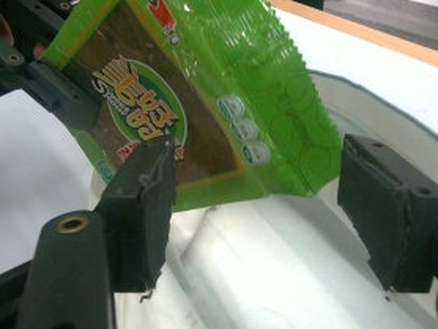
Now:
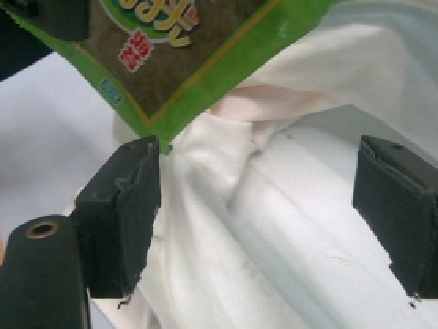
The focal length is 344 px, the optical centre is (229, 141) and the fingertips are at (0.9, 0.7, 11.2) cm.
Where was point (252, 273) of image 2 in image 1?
[194, 322]
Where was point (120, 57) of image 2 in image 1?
[118, 152]
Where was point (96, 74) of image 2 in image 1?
[95, 154]
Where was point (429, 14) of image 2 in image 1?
[350, 123]
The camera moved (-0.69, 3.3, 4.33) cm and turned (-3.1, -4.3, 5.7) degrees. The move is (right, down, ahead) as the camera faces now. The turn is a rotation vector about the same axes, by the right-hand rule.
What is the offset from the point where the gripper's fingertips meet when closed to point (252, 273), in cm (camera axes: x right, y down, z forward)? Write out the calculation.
Match in image 1: (194, 322)
Lens distortion: small, but the parallax is too slight for a reliable depth
Depth: about 17.0 cm
Right of the camera = (x - centre x) * depth / focal length = (252 - 229) * 17.0 / 344 = 1.1 cm
Down from the camera = (y - centre y) * depth / focal length = (273 - 141) * 17.0 / 344 = 6.5 cm
Offset = (right, down, depth) - fingertips = (1.1, 6.5, 17.0) - (0.9, 0.7, 11.2) = (0.2, 5.8, 5.8) cm
Between the fingers? no
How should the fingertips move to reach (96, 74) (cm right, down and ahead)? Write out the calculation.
Match in image 1: (95, 154)
Lens distortion: small
Corrected for the turn = (95, 154) rotated by (3.1, 4.3, -5.7) degrees = (125, 147)
Shift in y = 147 - 74 = 73 px
Pixels from centre = 147 - 141 = 6 px
Depth = (focal length * move down - pixels from centre * move ahead) / shift = (344 * 3.3 - 6 * 4.33) / 73 = (1135.2 - 25.98) / 73 = 1109.22 / 73 = 15.2 cm
Right of the camera = (x - centre x) * depth / focal length = (96 - 229) * 15.2 / 344 = -5.9 cm
Down from the camera = (y - centre y) * depth / focal length = (74 - 141) * 15.2 / 344 = -3.0 cm
Offset = (right, down, depth) - fingertips = (-5.9, -3.0, 15.2) - (0.9, 0.7, 11.2) = (-6.8, -3.7, 4.0) cm
Between the fingers? no
